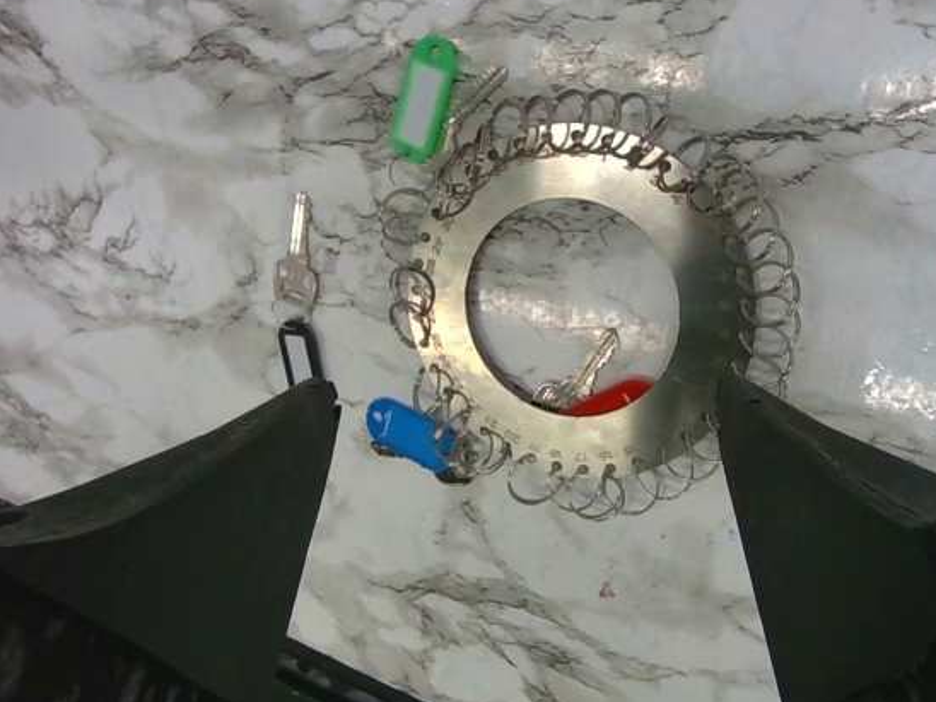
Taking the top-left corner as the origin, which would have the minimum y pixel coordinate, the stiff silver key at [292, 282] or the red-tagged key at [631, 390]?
the stiff silver key
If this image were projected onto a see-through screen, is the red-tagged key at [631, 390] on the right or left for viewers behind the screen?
left
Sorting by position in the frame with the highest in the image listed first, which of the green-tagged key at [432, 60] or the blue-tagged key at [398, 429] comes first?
the green-tagged key
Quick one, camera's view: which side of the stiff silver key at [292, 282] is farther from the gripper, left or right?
left
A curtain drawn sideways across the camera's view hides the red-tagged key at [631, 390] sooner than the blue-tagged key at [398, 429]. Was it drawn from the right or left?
right
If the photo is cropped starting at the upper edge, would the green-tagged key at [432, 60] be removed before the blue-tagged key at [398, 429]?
yes
